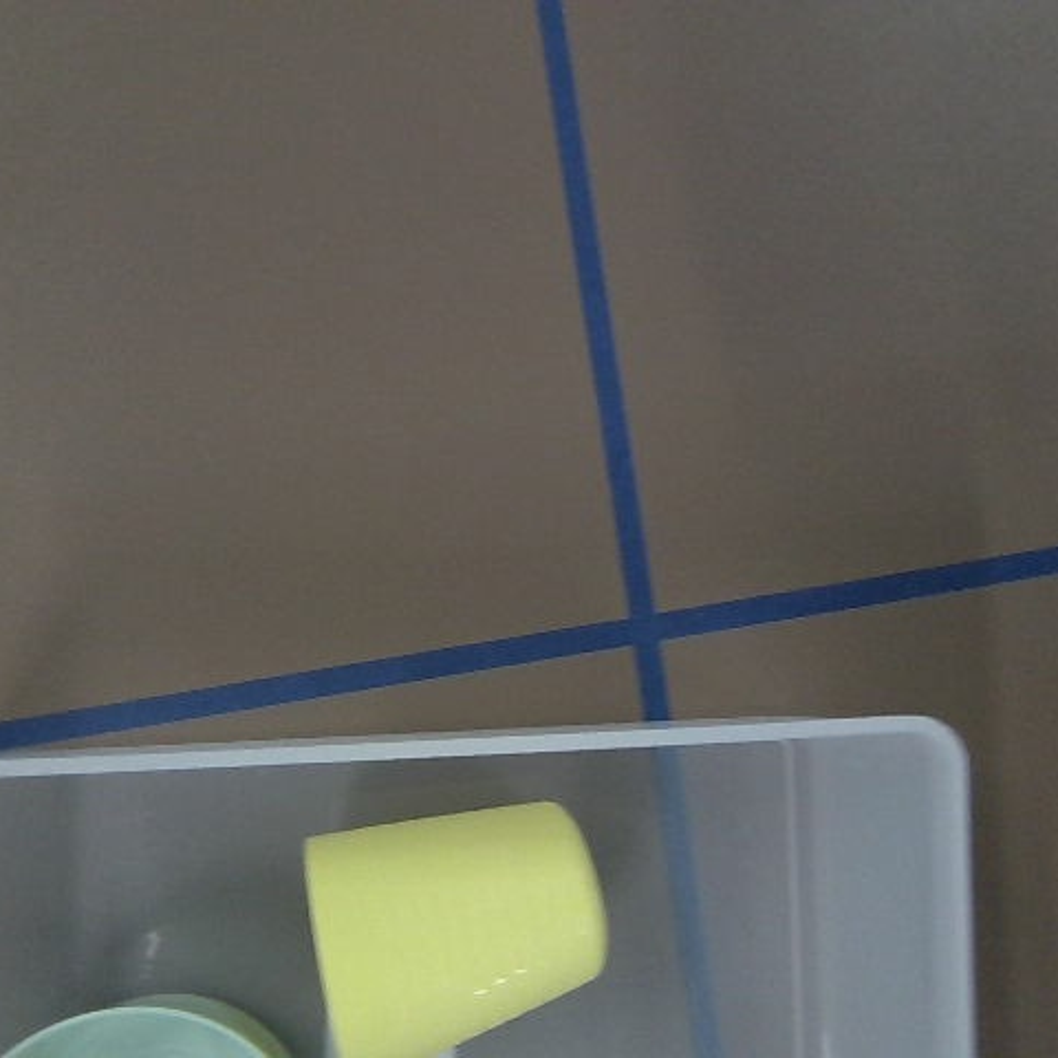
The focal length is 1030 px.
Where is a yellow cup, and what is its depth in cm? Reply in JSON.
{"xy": [461, 920], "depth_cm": 29.7}
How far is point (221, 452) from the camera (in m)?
0.373
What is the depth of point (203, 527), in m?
0.371
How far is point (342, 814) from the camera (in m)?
0.364
